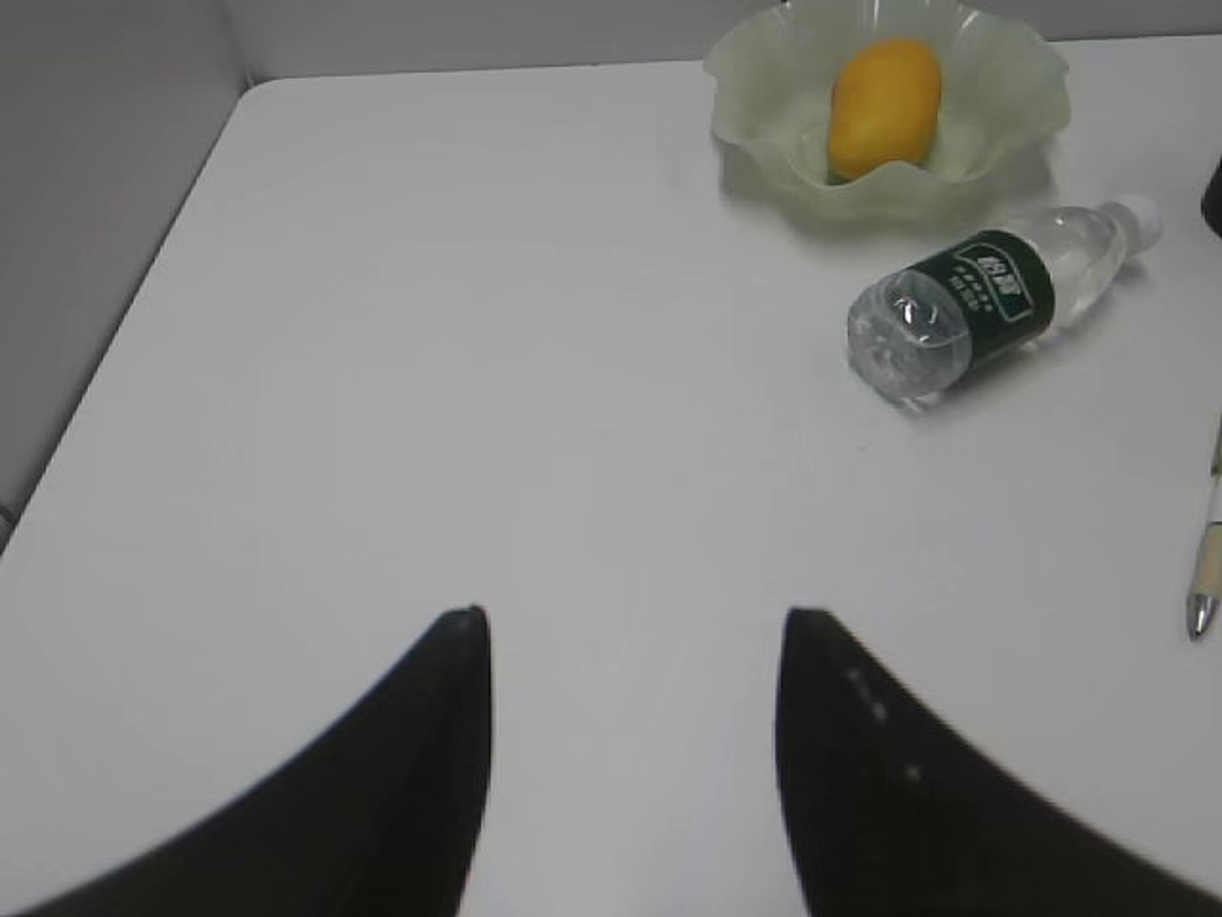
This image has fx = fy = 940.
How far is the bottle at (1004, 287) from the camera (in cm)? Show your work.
Actual size ≈ 5.5 cm
Edges: (977, 233), (1030, 339)
Size in pixels = √((1030 - 977)² + (339 - 233)²) = 119 px
Distance = focal length · actual size / size in pixels = 940 · 5.5 / 119 = 43.4 cm
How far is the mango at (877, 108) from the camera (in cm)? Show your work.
Actual size ≈ 5.9 cm
Edges: (833, 108), (938, 108)
Size in pixels = 938 - 833 = 105 px
Distance = focal length · actual size / size in pixels = 940 · 5.9 / 105 = 52.8 cm
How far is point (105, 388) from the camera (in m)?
0.489
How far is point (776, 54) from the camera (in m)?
0.606
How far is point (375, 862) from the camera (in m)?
0.071
